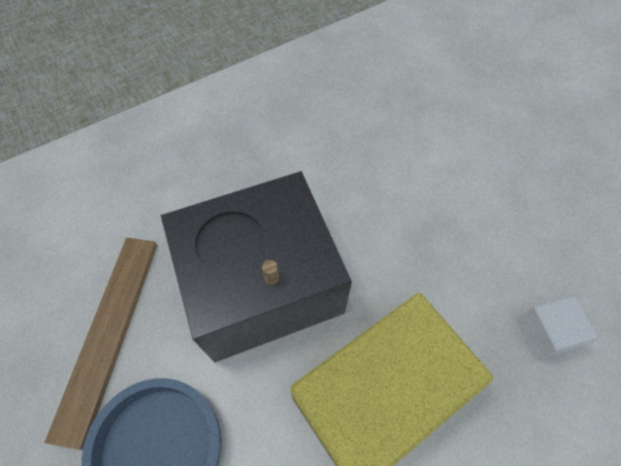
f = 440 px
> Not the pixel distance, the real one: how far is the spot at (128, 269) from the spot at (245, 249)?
98 mm
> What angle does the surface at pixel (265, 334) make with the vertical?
0°
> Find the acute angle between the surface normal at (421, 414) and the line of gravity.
0°
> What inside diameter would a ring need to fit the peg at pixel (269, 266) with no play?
8 mm
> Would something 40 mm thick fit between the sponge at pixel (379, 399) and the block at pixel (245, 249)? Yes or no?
no
